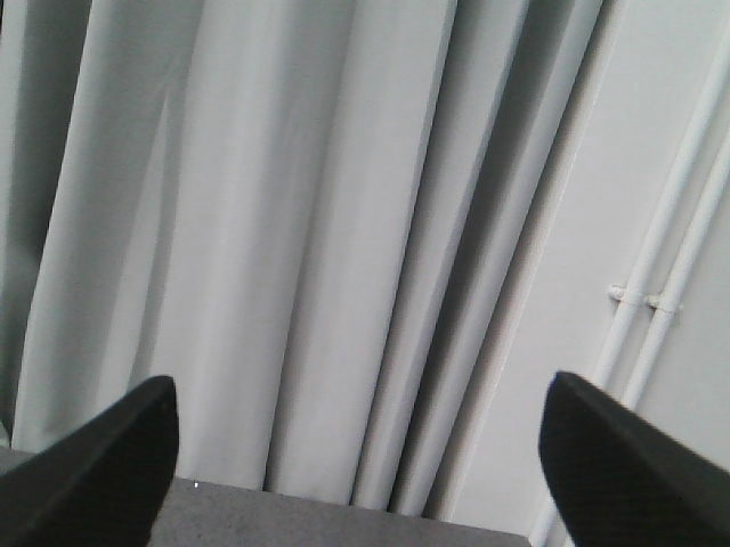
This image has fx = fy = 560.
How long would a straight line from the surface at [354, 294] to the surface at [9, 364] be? 386 millimetres
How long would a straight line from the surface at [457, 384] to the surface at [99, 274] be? 434 millimetres
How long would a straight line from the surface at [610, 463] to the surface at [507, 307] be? 602 millimetres
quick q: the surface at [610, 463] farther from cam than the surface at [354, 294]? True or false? False
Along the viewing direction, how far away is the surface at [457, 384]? 683 millimetres
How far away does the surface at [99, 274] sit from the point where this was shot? 625 millimetres
